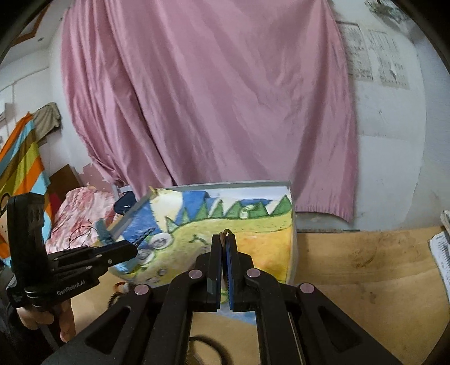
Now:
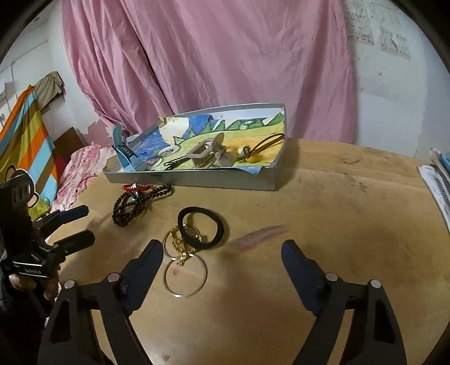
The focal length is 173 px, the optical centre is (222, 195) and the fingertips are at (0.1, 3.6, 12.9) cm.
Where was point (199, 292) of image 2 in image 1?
out of view
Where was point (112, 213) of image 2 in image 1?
[107, 311]
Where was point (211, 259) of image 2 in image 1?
out of view
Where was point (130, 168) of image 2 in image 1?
[121, 267]
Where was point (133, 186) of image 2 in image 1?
[125, 285]
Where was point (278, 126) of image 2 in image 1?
[285, 218]
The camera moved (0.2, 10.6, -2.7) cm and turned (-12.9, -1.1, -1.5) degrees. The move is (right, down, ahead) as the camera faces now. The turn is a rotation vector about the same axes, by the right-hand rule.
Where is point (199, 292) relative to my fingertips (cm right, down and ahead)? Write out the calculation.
Match in image 1: out of view, so can't triangulate
Estimated depth ≈ 13.5 cm
Right of the camera ≈ -2.0 cm
Down from the camera ≈ 8.6 cm
Offset = (right, down, depth) - fingertips = (-2.0, 8.6, 13.5) - (0.1, 3.6, 12.9) = (-2.1, 5.0, 0.6) cm
Between the fingers? no
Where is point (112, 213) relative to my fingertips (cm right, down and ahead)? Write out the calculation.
Match in image 1: (107, 311)
Lens distortion: too large to triangulate
Estimated depth ≈ 23.6 cm
Right of the camera ≈ -17.5 cm
Down from the camera ≈ 2.8 cm
Offset = (right, down, depth) - fingertips = (-17.5, 2.8, 23.6) - (0.1, 3.6, 12.9) = (-17.6, -0.8, 10.7) cm
Between the fingers? no
